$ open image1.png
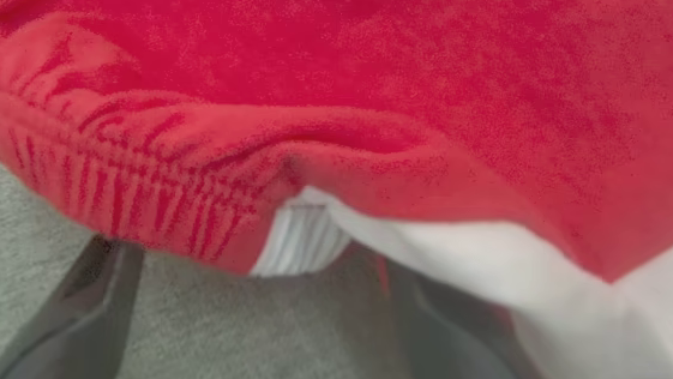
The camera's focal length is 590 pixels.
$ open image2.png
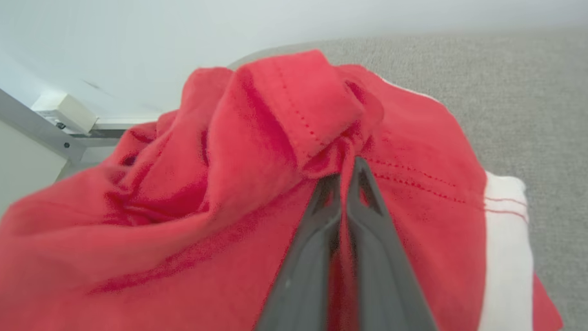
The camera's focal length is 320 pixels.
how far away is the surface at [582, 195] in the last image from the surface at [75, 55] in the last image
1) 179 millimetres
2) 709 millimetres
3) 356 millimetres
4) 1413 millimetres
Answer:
2
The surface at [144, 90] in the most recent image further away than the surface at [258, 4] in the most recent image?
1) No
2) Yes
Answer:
2
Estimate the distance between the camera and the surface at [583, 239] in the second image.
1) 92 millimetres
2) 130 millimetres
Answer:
2
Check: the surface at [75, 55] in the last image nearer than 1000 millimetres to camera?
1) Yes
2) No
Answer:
1
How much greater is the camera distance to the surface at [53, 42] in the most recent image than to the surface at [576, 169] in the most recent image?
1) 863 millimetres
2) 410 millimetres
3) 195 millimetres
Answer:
2
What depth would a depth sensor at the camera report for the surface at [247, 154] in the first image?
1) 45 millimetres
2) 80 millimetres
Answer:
2
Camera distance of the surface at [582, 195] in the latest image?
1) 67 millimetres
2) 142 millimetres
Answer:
2
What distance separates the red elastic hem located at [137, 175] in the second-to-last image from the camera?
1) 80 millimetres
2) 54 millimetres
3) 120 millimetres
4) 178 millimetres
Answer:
1
